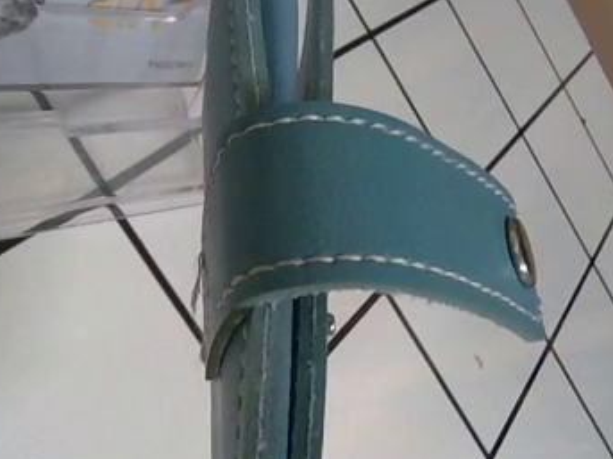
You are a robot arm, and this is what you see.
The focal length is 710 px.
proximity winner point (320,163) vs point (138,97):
point (320,163)
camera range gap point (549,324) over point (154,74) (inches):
7.1
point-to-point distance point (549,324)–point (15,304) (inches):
12.4
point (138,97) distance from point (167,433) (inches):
4.6
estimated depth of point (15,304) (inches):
7.9
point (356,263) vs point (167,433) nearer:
point (356,263)
